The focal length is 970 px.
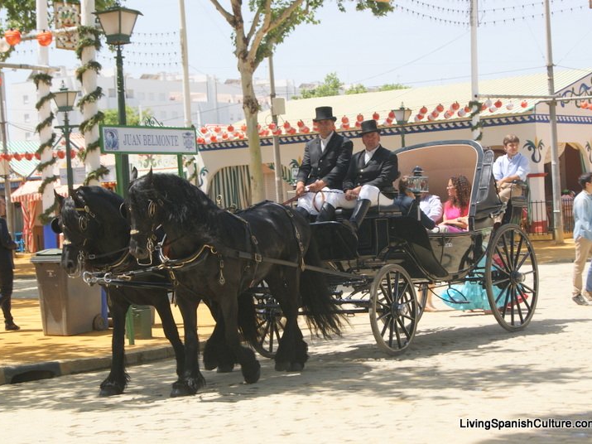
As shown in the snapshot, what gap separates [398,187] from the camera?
12120 mm

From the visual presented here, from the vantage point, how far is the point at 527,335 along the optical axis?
10.9 meters

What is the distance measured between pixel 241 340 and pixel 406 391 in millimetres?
2296

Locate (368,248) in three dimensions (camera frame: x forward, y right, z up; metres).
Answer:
(10.46, 0.78, -0.29)

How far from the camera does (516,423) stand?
647 cm

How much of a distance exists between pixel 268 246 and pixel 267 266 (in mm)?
188

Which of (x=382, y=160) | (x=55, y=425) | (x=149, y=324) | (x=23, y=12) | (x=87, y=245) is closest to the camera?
(x=55, y=425)

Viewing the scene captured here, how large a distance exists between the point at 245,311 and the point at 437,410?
10.0 feet

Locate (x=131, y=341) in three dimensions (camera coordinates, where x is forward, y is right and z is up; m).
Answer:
(11.97, -2.04, -1.48)

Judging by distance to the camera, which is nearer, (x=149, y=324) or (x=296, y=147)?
(x=149, y=324)

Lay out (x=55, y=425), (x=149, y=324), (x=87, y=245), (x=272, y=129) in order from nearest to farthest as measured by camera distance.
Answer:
(x=55, y=425)
(x=87, y=245)
(x=149, y=324)
(x=272, y=129)

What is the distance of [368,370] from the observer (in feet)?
29.8

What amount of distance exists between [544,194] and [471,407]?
25688 millimetres

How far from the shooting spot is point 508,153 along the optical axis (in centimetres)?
1385

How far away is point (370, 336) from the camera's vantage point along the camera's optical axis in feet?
39.2

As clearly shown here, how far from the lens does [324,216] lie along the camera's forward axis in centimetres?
1022

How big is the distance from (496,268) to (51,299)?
599cm

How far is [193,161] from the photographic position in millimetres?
28744

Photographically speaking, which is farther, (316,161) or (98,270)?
(316,161)

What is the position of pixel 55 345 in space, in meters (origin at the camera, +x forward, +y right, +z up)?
(12.35, -3.07, -1.57)

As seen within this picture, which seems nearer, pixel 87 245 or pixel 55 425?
pixel 55 425

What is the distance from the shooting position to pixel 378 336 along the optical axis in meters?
9.55

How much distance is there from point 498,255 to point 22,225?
3750cm
